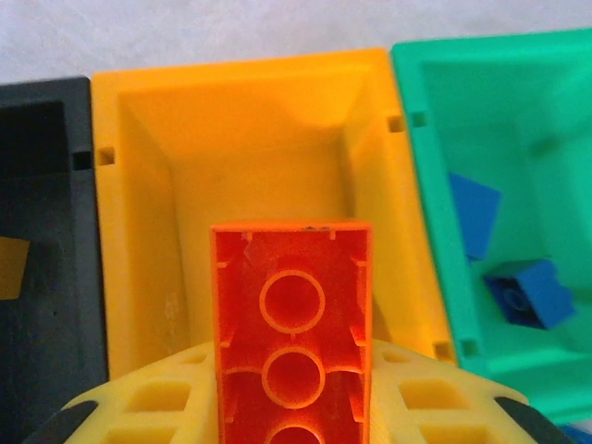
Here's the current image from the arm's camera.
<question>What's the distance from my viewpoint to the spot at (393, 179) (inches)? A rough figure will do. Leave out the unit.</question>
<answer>6</answer>
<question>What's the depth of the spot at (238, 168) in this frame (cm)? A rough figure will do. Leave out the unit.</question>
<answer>21</answer>
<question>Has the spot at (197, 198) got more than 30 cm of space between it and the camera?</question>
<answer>No</answer>
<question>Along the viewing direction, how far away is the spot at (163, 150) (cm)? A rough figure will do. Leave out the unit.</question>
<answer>19</answer>
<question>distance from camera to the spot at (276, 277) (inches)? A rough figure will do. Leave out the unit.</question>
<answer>3</answer>
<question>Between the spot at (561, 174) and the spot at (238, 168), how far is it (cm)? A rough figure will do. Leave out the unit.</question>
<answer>18</answer>
